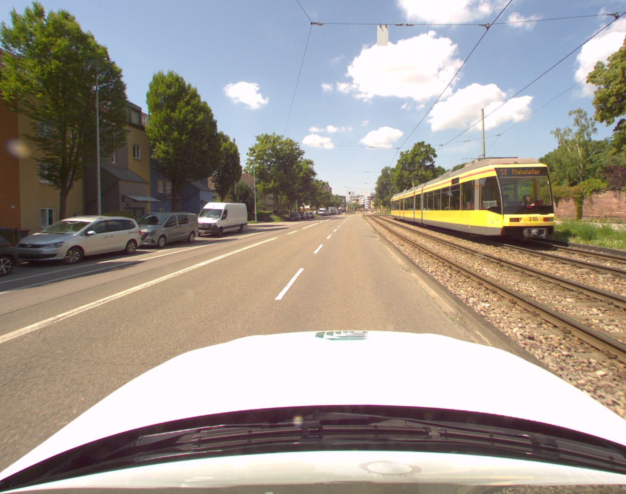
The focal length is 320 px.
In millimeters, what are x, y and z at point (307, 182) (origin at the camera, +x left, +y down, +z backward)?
(973, -13421, -66671)

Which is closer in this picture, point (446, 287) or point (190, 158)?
point (446, 287)

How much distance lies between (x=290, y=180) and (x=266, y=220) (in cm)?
862

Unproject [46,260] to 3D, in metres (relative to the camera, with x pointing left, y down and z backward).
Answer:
(9.11, 0.37, -12.06)

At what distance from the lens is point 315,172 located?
66846 mm

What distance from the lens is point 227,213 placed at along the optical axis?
26516mm

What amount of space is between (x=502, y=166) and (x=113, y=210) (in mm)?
23534

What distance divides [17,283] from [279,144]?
47.4m

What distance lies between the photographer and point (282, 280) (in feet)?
23.9

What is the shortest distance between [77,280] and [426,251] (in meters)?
10.1

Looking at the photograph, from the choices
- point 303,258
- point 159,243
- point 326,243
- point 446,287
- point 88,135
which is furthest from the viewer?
point 88,135

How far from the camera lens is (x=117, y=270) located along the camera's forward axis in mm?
9896

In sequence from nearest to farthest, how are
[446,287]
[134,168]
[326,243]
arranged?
[446,287]
[326,243]
[134,168]

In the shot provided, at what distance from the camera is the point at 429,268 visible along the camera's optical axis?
801 cm

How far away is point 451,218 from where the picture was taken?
1634cm

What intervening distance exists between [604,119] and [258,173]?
45084 mm

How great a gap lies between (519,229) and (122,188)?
78.7 feet

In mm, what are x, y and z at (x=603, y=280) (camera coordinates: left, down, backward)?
(-5914, 672, -6279)

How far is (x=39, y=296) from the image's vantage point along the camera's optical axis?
6882 mm

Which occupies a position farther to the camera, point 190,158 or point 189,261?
point 190,158

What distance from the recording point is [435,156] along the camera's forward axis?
231 ft

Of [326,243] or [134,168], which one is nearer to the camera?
[326,243]

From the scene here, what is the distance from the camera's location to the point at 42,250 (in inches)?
474
